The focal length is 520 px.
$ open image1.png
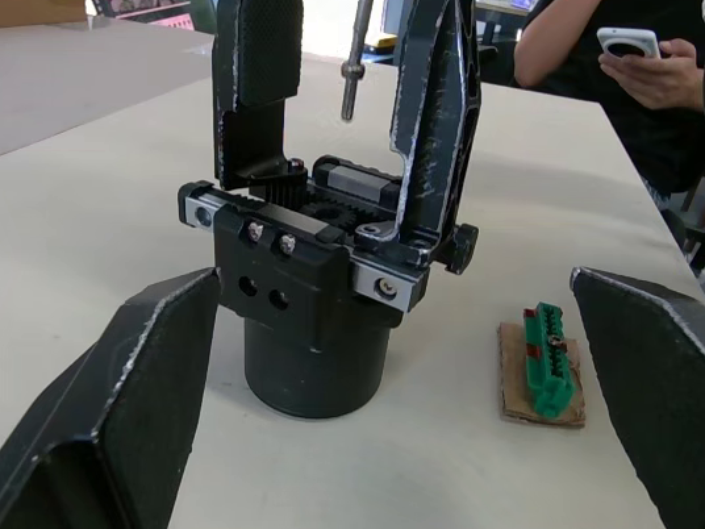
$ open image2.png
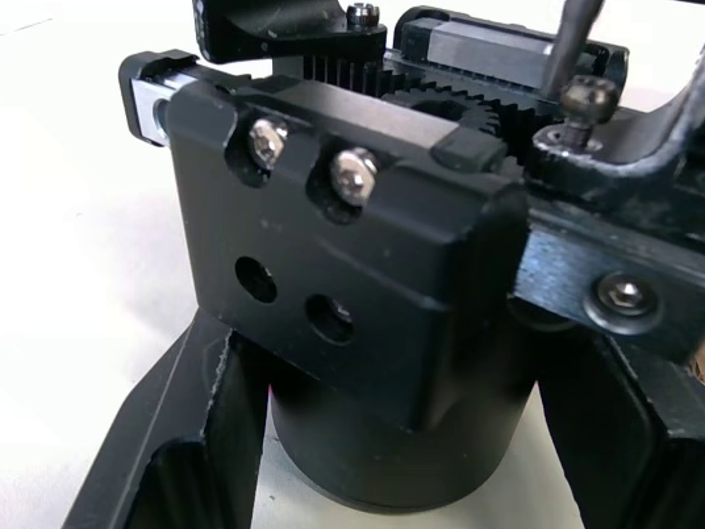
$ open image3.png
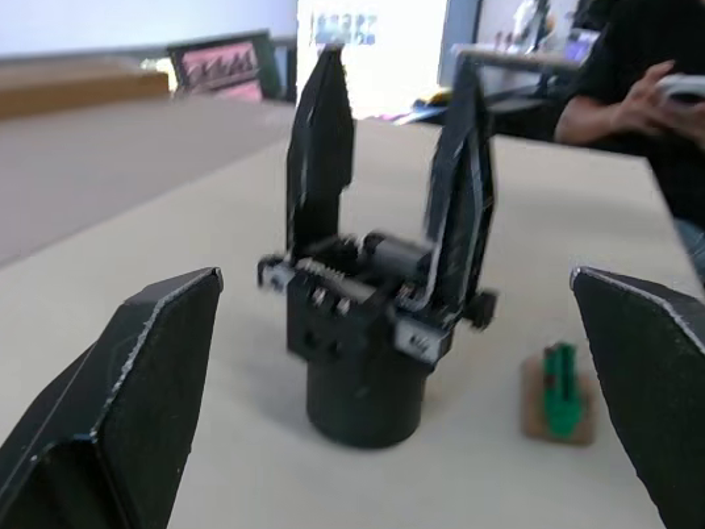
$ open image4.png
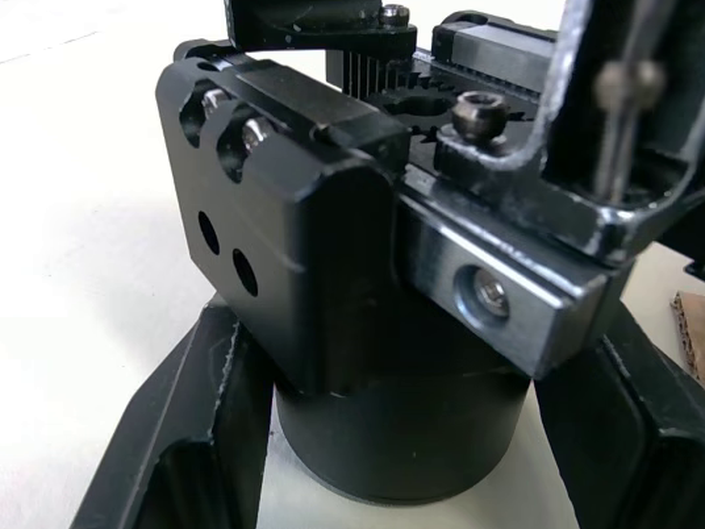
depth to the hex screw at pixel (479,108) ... 5.6 centimeters.
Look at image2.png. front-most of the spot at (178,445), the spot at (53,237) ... The spot at (178,445).
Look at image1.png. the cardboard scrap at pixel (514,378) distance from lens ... 17.9 centimeters.
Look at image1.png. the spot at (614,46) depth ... 71.2 centimeters.
